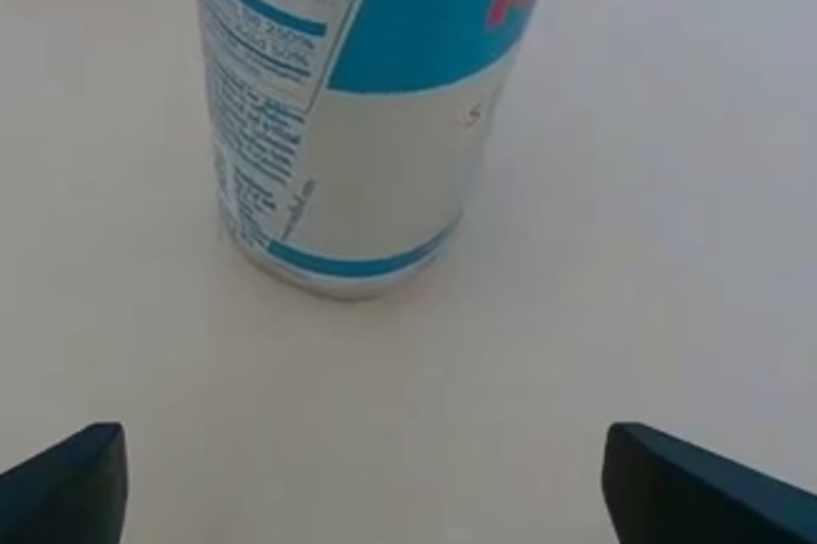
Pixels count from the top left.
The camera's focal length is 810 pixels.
What's the left-right, up-down, front-back correction to get the jaws on the blue-and-silver can at x=358, y=66? [cm] Digits only. Use signs: + is right and down and forward.
Answer: -0.1, -5.0, 2.3
